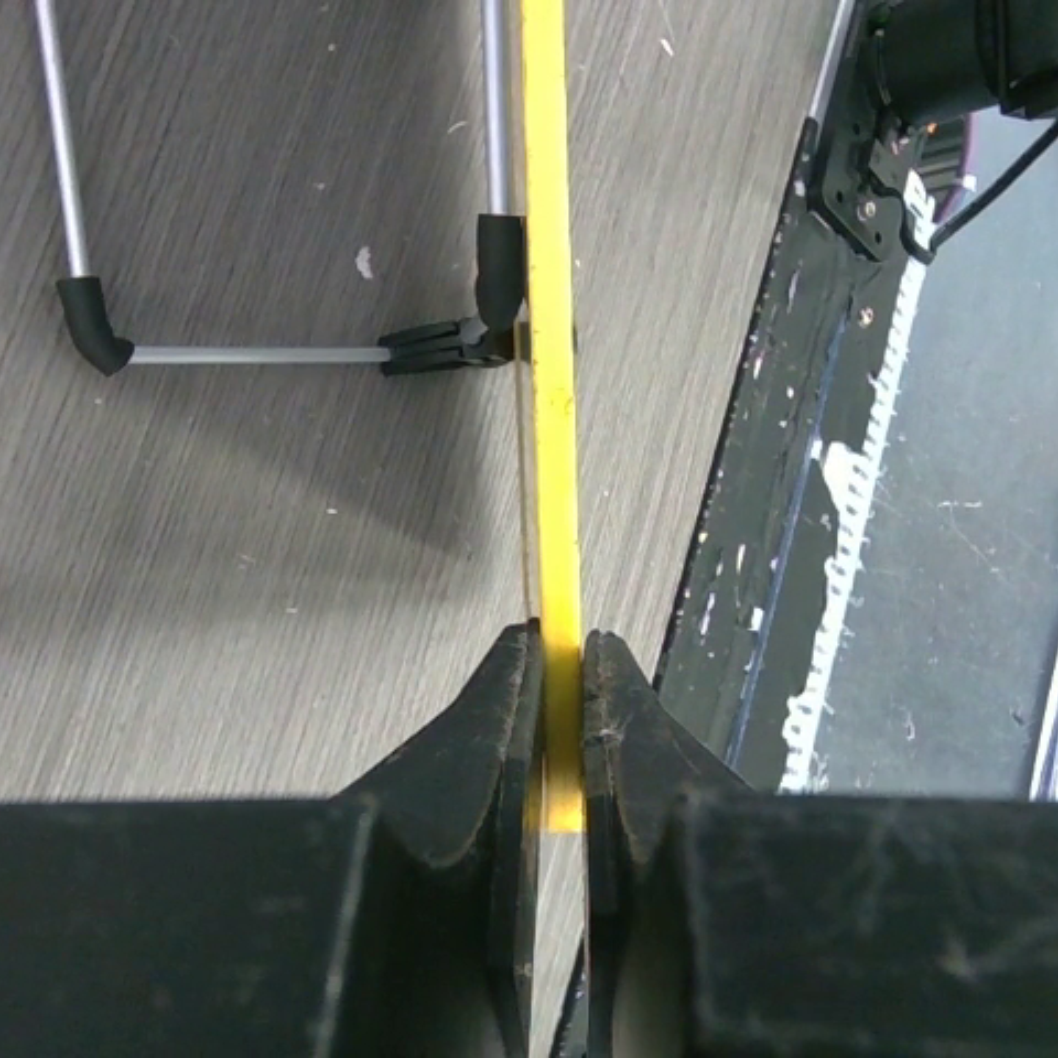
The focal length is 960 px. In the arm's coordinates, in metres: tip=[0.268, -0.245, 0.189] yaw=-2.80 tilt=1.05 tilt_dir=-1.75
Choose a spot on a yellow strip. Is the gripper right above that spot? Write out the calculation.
Yellow strip: pixel (549, 527)
Where the gripper would land: (179, 587)
Gap right in the image ≈ -0.011 m (measured in the arm's xy plane; from this camera angle, the point appears right of the landing spot)
Gap up in the image ≈ 0.019 m
Image right, in the arm's axes = (cos(yaw), sin(yaw)) = (cos(-2.80), sin(-2.80)) = (-0.942, -0.335)
Image up, in the arm's axes = (-sin(yaw), cos(yaw)) = (0.335, -0.942)
Move = gap right · image right + gap up · image up = -0.011 · (-0.942, -0.335) + 0.019 · (0.335, -0.942) = (0.017, -0.014) m
Target = tip + move = (0.268, -0.245) + (0.017, -0.014) = (0.285, -0.259) m
Distance to move = √(0.017² + (-0.014)²) = 0.022 m
Lined up (within 0.02 m)? 0.022 ≥ 0.02, so no
